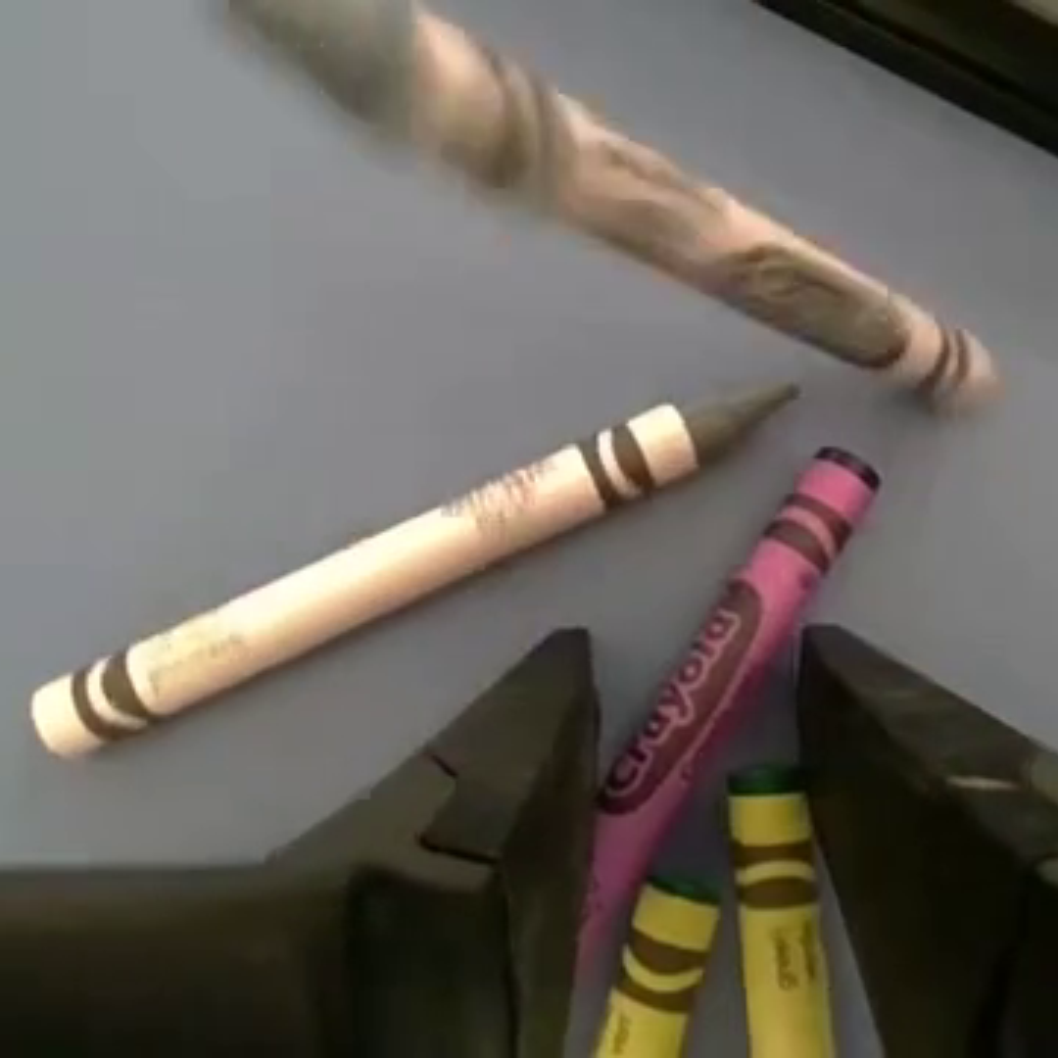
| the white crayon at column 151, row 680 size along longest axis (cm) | 9.2 |
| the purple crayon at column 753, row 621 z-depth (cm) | 10.5 |
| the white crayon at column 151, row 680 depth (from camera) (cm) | 10.4 |
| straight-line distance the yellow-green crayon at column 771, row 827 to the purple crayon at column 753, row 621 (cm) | 2.2 |
